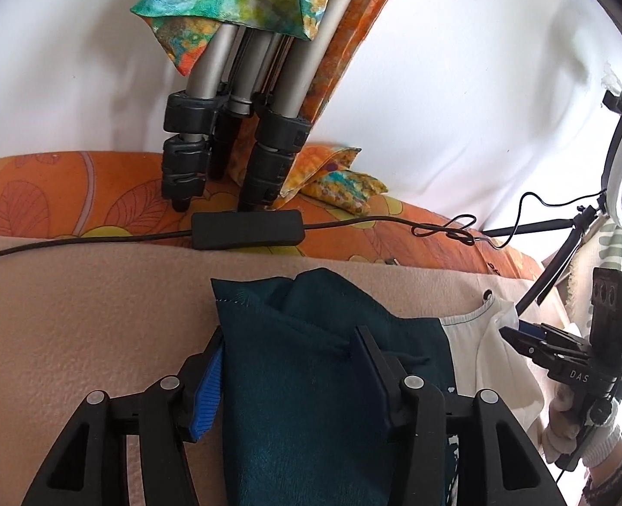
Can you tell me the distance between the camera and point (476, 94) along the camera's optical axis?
0.581 ft

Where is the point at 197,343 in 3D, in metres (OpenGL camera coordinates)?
(-0.052, -0.042, -0.110)

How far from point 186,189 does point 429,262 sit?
20.8cm

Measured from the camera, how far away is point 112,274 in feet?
0.361

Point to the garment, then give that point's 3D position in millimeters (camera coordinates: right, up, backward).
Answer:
[311,407], at (1, -66, -100)

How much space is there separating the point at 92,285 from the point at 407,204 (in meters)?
0.293

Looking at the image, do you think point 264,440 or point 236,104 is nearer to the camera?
point 264,440

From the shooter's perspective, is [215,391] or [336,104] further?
[336,104]

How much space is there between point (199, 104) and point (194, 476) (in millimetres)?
166

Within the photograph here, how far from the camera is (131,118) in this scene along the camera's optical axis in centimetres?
14.9

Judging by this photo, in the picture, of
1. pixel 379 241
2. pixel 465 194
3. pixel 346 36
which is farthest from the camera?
pixel 465 194

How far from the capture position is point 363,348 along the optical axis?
99 mm

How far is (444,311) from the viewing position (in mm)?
195

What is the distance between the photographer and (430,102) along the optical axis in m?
0.185

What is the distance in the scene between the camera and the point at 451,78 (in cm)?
16.5

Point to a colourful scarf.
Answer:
[229,5]

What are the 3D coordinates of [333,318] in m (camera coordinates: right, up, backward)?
(0.011, -0.032, -0.129)

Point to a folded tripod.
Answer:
[229, 118]

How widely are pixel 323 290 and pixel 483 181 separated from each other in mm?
275

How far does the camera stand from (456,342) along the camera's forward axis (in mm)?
178
